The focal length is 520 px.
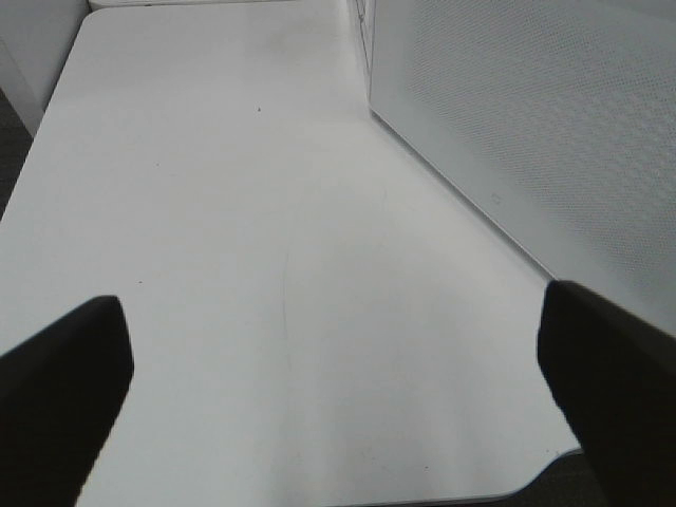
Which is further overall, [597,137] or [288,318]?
[288,318]

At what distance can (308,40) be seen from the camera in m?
0.632

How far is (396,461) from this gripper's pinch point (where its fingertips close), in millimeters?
245

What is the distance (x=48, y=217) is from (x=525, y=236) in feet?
1.338

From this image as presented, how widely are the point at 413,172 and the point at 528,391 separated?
0.720 ft

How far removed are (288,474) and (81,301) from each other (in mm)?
211

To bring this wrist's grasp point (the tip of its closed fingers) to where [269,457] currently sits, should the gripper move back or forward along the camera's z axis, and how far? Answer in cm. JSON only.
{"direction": "forward", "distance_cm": 21.5}

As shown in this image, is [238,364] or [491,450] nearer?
[491,450]

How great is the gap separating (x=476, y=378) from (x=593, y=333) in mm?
282

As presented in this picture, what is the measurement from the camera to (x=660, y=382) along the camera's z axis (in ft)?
0.275

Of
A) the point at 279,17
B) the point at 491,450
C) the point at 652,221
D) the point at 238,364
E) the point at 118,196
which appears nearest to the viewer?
the point at 652,221

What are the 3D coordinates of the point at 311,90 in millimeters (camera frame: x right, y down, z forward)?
(-27, -154, 572)

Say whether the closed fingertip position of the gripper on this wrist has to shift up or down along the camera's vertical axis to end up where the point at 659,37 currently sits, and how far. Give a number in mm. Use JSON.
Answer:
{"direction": "up", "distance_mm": 127}

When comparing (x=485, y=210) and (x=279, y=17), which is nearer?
(x=485, y=210)

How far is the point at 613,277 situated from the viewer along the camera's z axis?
35.0 cm

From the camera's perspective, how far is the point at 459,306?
40.2 centimetres

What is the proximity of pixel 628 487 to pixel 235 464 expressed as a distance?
0.287 m

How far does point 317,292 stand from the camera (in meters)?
0.412

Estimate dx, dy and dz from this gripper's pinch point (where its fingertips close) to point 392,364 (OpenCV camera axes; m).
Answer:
(0.040, 0.065, 0.253)

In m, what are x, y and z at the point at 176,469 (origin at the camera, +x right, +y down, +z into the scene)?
(-0.101, 0.151, 0.332)

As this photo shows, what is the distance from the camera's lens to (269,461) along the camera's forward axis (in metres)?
0.335

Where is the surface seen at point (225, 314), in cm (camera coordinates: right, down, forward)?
(-8.5, 6.4, 40.1)

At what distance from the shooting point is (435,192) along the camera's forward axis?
47.6 centimetres

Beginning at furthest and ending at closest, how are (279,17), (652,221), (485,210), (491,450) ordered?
(279,17), (485,210), (491,450), (652,221)

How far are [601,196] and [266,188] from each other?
0.909 ft

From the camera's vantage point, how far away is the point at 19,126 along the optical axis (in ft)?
1.946

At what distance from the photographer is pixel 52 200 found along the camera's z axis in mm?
477
